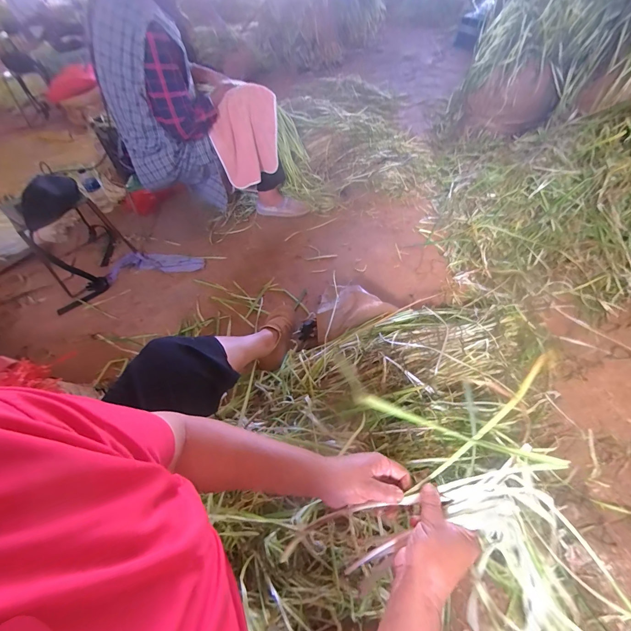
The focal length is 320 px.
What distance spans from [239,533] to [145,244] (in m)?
1.184

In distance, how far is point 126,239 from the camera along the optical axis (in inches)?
56.59

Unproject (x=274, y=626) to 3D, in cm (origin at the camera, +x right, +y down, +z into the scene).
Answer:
(-7.1, 53.5, 55.3)

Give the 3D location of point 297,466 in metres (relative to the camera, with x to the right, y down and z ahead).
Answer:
(-0.022, 0.183, 0.391)

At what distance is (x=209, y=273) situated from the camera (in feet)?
4.090

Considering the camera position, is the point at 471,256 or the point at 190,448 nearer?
the point at 190,448

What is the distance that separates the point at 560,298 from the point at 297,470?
1.064m

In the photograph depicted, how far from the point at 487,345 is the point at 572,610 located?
21.57 inches

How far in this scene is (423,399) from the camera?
79.5cm

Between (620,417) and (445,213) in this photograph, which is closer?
(620,417)

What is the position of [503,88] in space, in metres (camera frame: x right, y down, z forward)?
(0.816, -0.988, 1.399)

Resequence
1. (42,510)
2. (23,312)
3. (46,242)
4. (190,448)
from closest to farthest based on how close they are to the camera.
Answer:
(42,510)
(190,448)
(23,312)
(46,242)

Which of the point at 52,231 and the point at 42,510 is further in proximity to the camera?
the point at 52,231

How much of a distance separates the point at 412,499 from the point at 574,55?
1656mm

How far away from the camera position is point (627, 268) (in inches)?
40.49

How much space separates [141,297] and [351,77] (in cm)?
192.5

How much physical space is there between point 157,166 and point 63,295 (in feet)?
2.009

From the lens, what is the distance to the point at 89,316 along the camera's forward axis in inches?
45.93

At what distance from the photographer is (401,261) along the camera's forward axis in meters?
1.223

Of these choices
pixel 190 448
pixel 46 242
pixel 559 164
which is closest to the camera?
pixel 190 448

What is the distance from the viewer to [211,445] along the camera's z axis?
15.18 inches

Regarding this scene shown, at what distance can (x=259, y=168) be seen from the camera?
127.3 centimetres

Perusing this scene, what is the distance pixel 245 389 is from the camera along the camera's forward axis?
89.3 centimetres
